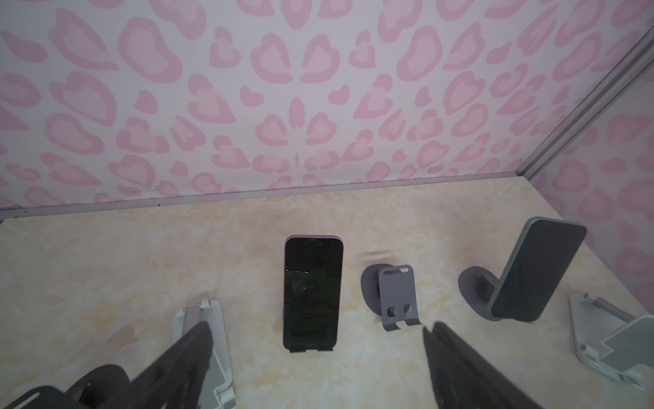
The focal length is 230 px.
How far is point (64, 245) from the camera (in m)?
0.39
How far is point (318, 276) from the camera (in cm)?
28.0
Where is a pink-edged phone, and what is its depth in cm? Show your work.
Pixel: (313, 290)
Edge pixels: (311, 349), (314, 235)
Span in the image = sqrt((314 - 311)**2 + (349 - 235)**2) = 114 px
True span ~ 14.6 cm
Distance from the camera = focal length * true span / span in the image = 230 * 14.6 / 114 = 29.5 cm
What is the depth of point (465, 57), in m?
0.37
